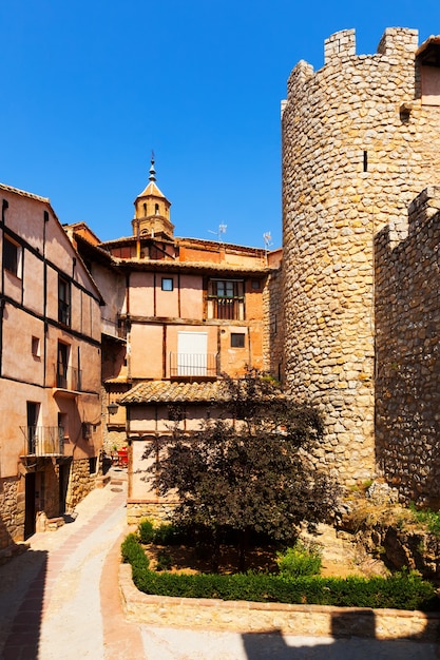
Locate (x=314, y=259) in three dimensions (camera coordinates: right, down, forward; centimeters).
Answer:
(277, -204, 1497)

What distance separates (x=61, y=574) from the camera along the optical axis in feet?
44.0

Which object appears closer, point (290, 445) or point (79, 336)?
point (290, 445)

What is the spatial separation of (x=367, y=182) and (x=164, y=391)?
9.00 metres

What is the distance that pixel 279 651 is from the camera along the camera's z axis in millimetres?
9078

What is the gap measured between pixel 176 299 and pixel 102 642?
2081 centimetres

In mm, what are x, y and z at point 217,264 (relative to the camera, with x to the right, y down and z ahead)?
(-125, -3904, 30422)

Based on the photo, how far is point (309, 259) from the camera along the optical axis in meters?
15.2

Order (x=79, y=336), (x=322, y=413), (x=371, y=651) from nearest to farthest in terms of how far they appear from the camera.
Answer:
(x=371, y=651) < (x=322, y=413) < (x=79, y=336)

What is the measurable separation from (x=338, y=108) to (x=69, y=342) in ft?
42.9

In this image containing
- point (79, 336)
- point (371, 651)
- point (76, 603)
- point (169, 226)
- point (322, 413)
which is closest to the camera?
point (371, 651)

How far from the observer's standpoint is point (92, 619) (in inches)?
412

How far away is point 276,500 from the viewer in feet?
37.0

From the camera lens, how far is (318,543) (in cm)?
1289

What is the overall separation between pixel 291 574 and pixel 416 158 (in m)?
11.3

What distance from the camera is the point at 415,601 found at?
31.0 feet

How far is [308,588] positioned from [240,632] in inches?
60.3

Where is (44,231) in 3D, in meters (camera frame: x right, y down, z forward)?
(-6.33, -3.57, 18.58)

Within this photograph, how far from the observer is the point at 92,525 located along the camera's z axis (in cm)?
1802

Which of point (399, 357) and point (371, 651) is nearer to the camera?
point (371, 651)

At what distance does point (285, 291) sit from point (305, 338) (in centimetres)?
214

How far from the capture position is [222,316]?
29484 mm

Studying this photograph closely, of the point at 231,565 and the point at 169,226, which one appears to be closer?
the point at 231,565
